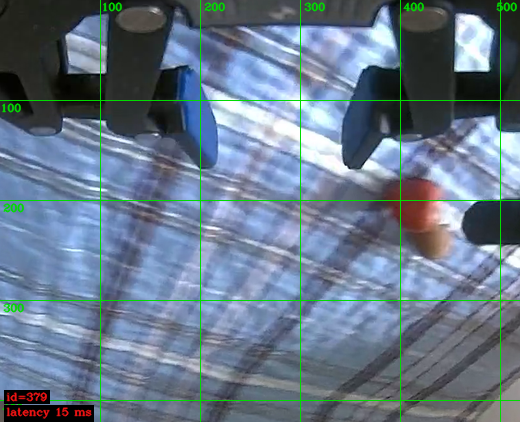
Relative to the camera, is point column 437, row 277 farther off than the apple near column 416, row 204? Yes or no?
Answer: Yes
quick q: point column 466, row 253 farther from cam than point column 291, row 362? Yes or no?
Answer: No
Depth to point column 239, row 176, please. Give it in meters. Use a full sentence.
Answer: Point column 239, row 176 sits 0.258m from the camera.
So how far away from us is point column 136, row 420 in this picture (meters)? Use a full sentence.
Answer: Relative to the camera, point column 136, row 420 sits at a depth of 0.396m.
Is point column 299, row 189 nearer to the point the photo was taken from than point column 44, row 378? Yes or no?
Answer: Yes
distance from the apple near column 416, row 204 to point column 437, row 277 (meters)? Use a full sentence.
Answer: Taking depth into account, the apple near column 416, row 204 and point column 437, row 277 are 0.096m apart.
